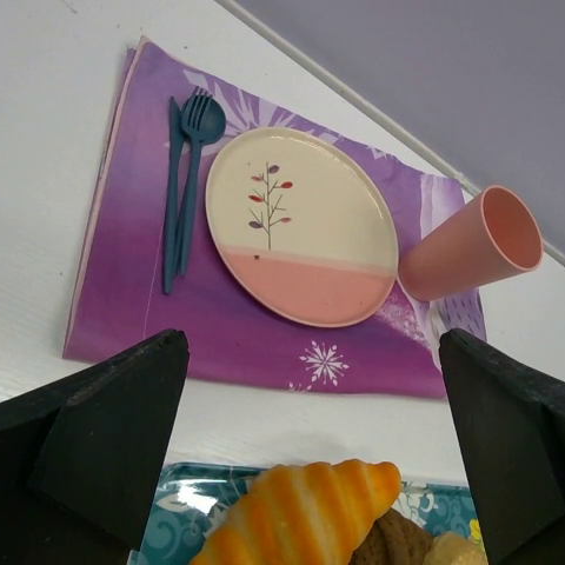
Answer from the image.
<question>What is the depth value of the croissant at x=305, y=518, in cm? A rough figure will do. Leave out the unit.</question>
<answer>28</answer>
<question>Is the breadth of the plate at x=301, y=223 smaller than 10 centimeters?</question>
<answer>Nope.</answer>
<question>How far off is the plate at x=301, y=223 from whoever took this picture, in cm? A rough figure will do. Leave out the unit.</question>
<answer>44</answer>
